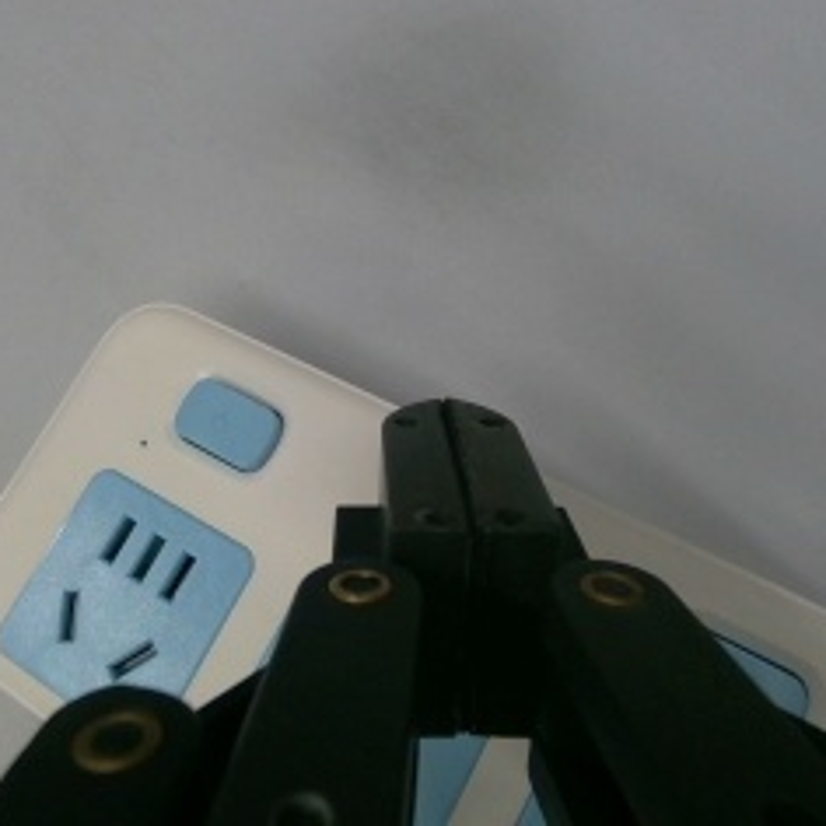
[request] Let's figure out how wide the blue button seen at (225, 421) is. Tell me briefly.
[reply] Just about 1.1 centimeters.
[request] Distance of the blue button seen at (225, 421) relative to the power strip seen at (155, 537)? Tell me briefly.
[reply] It comes to 2.2 centimeters.
